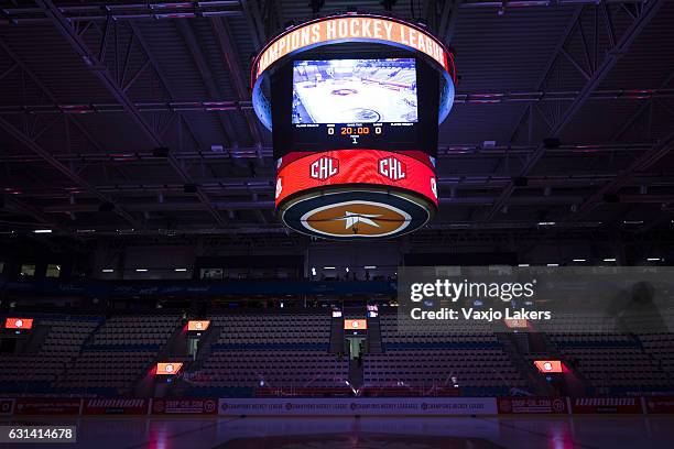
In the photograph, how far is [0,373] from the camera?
25625mm

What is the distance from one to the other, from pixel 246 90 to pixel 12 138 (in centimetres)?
1099

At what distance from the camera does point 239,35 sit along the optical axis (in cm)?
1301

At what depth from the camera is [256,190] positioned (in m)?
21.8

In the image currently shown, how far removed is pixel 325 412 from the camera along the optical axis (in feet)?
57.1

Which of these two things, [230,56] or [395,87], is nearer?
[395,87]

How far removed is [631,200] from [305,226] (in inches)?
729

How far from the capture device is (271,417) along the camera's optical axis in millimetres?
17250

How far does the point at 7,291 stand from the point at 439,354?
1065 inches

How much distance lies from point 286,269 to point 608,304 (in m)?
21.3

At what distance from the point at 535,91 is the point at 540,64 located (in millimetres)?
818

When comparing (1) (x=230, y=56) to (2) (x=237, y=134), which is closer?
(1) (x=230, y=56)

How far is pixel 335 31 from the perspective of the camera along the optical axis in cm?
849

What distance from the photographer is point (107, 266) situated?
35250mm

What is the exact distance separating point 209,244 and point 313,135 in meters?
27.2

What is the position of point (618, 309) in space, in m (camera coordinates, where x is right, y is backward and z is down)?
(17.31, -28.53, 5.25)

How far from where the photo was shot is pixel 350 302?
1379 inches

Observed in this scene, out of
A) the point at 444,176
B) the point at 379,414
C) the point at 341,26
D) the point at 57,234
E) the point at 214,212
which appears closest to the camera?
the point at 341,26

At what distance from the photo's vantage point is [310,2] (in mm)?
11297

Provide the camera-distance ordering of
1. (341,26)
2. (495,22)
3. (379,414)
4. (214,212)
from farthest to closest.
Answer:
(214,212) → (379,414) → (495,22) → (341,26)

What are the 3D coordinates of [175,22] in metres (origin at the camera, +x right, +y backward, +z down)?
(-4.40, -12.65, -5.51)

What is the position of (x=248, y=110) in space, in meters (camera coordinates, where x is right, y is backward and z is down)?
(-3.02, -15.82, -3.89)

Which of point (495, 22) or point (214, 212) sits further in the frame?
point (214, 212)
